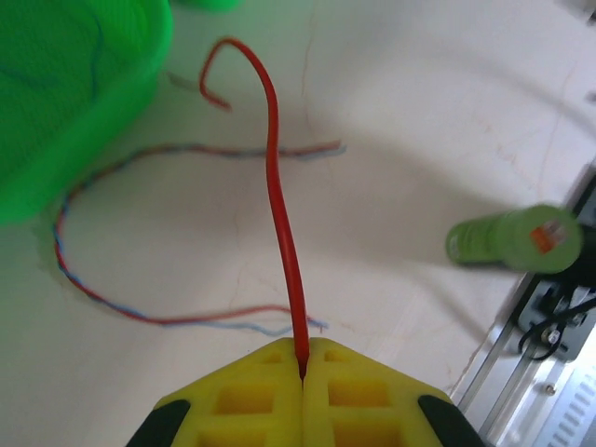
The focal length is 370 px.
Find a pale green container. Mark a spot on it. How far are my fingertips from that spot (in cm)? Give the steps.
Where the fingertips would meet: at (304, 359), depth ≈ 9.4 cm
Pale green container: at (538, 239), depth ≈ 25.4 cm
Ahead = object depth − fingertip depth = 25.4 − 9.4 = 16.0 cm
Right of the fingertips ≈ 16.7 cm
Down from the fingertips ≈ -2.3 cm
Total distance = √(ahead² + right² + down²) = √(16.0² + 16.7² + (-2.3)²) = 23.2 cm
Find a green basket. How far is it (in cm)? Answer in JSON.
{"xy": [81, 60], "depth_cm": 34.5}
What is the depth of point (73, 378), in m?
0.314
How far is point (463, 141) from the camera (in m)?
0.375
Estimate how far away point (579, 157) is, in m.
0.385
